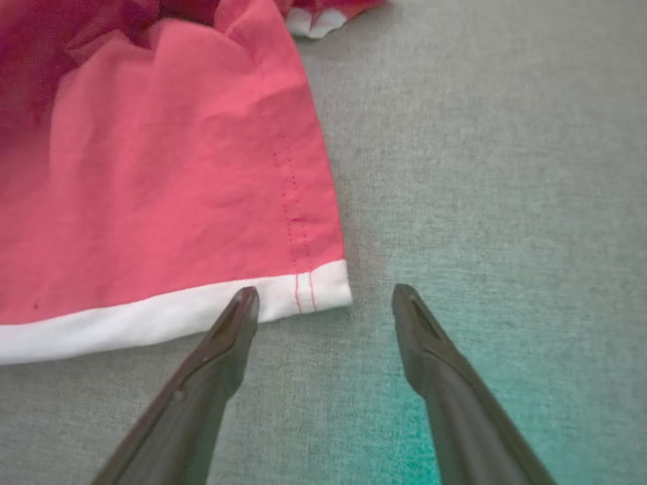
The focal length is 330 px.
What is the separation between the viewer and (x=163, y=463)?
0.180 feet

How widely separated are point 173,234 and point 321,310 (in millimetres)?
59

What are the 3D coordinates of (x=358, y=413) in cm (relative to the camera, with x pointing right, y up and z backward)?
(1.1, -5.5, -10.3)

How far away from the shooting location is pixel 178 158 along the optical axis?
0.126 meters

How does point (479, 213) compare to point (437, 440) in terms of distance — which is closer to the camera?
point (437, 440)

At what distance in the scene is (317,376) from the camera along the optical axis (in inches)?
4.23

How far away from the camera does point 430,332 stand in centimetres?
8.5

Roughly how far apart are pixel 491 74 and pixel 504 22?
42 mm

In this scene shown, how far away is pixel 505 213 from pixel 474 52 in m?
0.088

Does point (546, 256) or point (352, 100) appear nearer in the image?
point (546, 256)

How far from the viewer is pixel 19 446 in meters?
0.109

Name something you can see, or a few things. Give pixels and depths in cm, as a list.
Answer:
- white hem (91,330): 10.6 cm
- shorts (91,201): 12.0 cm

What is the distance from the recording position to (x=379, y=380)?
0.106 meters

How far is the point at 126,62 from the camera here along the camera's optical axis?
5.38 inches

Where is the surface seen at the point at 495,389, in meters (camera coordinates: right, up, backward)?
(0.055, -0.047, -0.102)

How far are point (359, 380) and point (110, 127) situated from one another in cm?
13.2

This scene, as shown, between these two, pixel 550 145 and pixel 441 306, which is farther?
pixel 550 145

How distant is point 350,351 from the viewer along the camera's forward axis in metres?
0.109
